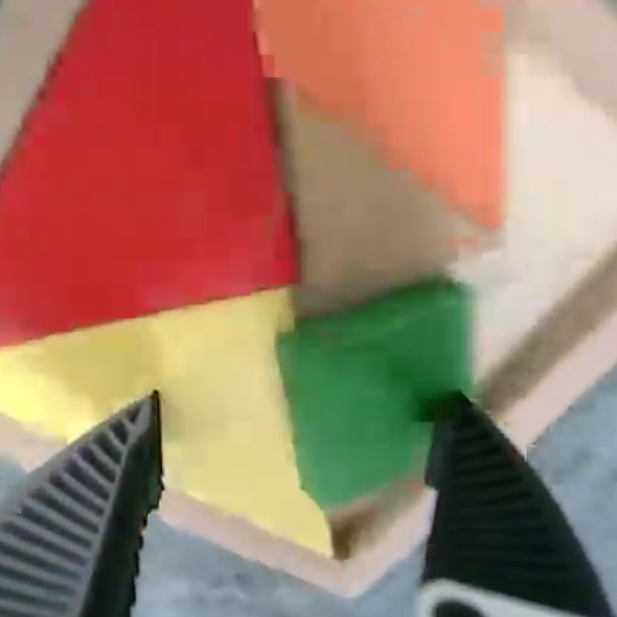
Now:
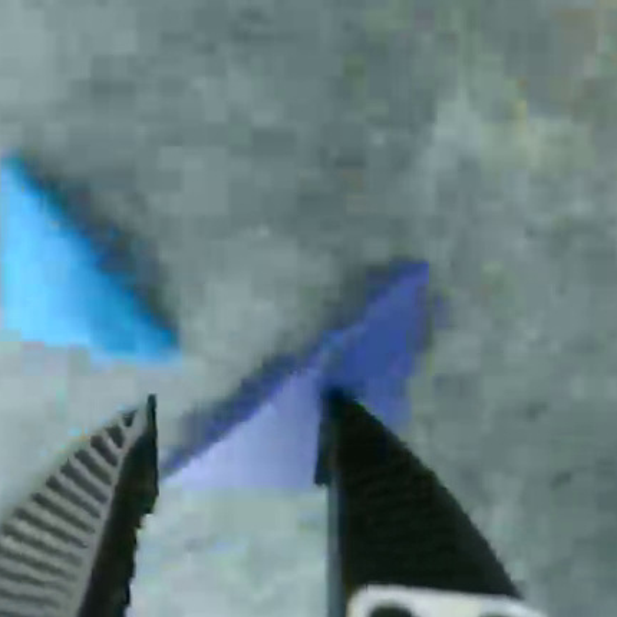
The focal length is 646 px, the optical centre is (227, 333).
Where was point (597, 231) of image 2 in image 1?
[226, 601]
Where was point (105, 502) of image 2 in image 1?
on the gripper
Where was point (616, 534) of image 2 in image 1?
out of view
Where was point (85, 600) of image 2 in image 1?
on the gripper
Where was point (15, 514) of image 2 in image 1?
on the gripper
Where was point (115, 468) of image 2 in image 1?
on the gripper
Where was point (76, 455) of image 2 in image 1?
on the gripper
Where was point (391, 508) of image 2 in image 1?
on the gripper
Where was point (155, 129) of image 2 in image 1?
out of view
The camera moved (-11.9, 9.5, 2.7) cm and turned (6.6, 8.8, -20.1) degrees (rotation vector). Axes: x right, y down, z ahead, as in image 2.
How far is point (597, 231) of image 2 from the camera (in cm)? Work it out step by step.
Same point in image 1: (226, 601)
Lens distortion: small
Corrected for the turn = (226, 601) rotated by (-6.6, -8.8, 20.1) degrees = (11, 663)
Parallax in x = 11 - 597 = -586 px
Pixels from centre = 11 - 227 = -216 px
Depth = (focal length * move right - pixels from centre * move ahead) / parallax = (646 * (-11.9) - (-216) * 2.7) / (-586) = (-7687.4 - (-583.2)) / (-586) = -7104.2 / (-586) = 12.1 cm
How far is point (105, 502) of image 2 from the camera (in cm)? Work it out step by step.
Same point in image 1: it moves with the camera, so can't triangulate
Depth ≈ 9.8 cm
